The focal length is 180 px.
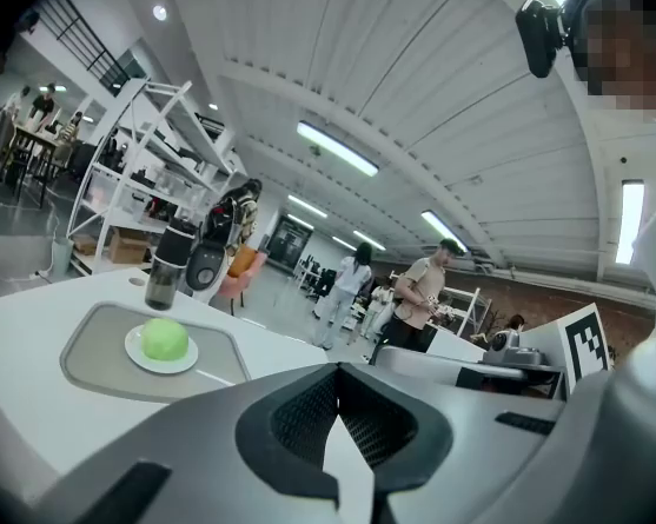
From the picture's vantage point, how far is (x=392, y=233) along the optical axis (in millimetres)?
4917

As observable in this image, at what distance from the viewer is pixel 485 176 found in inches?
63.51

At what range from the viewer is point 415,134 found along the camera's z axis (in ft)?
5.663

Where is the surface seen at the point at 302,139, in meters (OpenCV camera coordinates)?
(-0.474, -2.176, 2.835)

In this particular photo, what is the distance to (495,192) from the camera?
1.716 metres

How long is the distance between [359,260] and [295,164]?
2.741 meters

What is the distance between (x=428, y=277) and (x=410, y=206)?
2.124m

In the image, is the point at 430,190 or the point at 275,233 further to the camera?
the point at 275,233

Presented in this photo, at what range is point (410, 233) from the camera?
436.6 cm

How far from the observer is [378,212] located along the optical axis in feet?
13.574

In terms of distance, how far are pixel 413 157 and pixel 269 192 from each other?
459.1 centimetres

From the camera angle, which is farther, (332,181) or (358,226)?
(358,226)

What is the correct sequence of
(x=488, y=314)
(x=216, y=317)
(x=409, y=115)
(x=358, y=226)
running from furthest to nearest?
(x=358, y=226), (x=488, y=314), (x=409, y=115), (x=216, y=317)

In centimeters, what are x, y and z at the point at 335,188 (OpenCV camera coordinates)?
(15.2, -168.6, 396.1)

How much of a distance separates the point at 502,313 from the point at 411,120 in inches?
141.36

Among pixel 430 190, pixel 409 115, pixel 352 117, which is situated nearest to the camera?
pixel 409 115

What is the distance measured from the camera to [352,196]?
3991mm

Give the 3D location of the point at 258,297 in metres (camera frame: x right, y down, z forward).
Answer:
(-1.363, 0.681, 3.333)

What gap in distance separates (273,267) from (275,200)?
2170 millimetres

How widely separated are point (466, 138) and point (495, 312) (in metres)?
3.040

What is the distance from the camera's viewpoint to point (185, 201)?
81.56 inches

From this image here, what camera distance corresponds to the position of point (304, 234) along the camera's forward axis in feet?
18.647

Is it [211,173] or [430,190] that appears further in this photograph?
[211,173]
